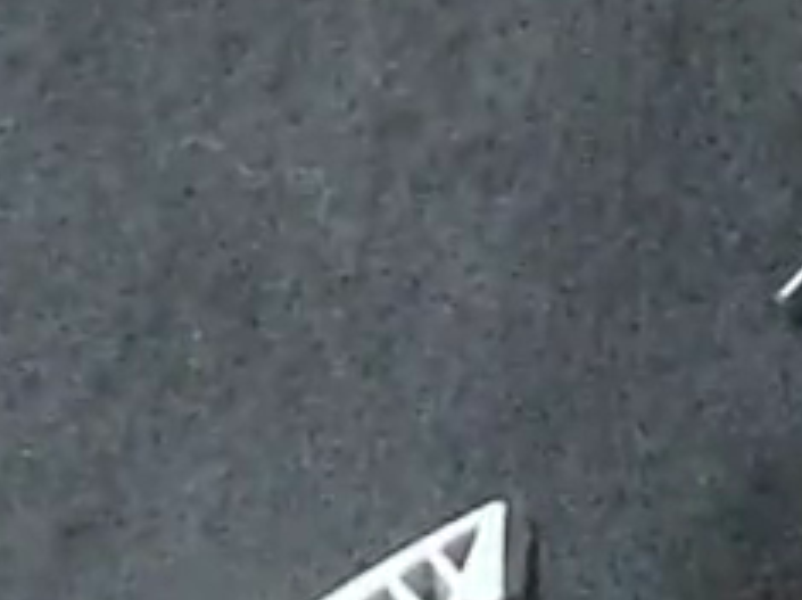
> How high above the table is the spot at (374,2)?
~0 mm
